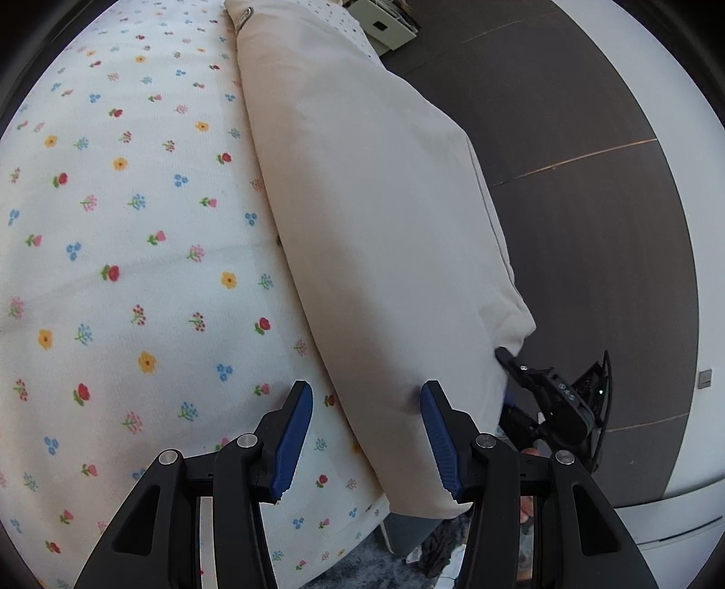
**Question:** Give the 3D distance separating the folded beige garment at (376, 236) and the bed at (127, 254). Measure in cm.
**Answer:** 11.4 cm

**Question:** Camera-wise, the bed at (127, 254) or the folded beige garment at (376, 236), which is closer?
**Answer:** the bed

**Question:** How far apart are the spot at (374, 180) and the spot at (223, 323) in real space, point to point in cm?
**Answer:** 11.0 cm

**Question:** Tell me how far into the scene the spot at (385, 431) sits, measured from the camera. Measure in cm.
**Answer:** 13.4 cm

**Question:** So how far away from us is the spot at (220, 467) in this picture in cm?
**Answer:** 6.4 cm

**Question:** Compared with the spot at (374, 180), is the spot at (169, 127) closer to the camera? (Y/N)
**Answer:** Y

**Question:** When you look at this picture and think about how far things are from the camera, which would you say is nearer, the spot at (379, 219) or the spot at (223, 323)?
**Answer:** the spot at (223, 323)

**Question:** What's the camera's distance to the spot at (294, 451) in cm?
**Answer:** 8.9 cm

